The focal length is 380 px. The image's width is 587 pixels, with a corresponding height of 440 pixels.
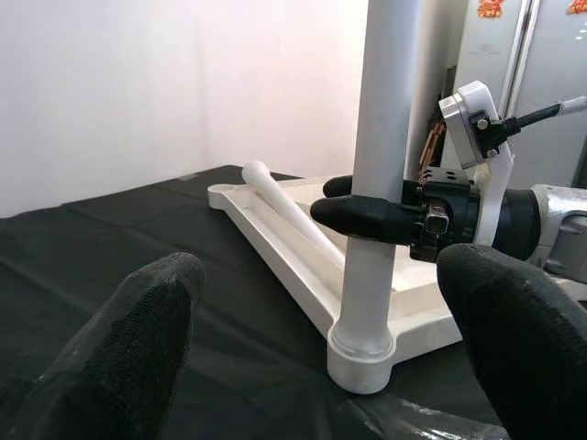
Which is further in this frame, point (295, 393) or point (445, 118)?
point (295, 393)

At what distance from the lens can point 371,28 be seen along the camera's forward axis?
225 mm

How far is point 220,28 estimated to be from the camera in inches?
33.71

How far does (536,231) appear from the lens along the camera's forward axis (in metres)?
0.240

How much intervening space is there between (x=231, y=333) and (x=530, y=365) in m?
0.305

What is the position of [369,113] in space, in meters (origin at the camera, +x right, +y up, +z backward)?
(0.046, 0.067, -0.236)

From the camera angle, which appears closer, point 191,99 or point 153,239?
point 153,239

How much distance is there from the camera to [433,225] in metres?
0.232

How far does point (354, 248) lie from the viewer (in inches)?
10.36

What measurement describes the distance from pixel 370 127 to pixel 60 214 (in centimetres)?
58.3

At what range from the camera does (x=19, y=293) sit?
0.386 m

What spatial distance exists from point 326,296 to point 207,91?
2.220 ft

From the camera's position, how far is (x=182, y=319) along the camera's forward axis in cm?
8.1

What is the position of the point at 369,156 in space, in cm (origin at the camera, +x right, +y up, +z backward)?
(4.7, 4.1, -24.2)

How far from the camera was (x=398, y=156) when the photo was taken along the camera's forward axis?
0.240 metres

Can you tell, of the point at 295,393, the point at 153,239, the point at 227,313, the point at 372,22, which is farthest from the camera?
the point at 153,239

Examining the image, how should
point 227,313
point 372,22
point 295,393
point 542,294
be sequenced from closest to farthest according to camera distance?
1. point 542,294
2. point 372,22
3. point 295,393
4. point 227,313

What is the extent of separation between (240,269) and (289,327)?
0.413 feet

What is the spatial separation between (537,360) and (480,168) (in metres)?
0.201

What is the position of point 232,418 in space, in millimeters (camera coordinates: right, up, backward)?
(-45, -138, -257)

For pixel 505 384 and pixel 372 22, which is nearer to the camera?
pixel 505 384

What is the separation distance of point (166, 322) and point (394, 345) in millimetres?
253

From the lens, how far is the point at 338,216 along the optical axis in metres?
0.248
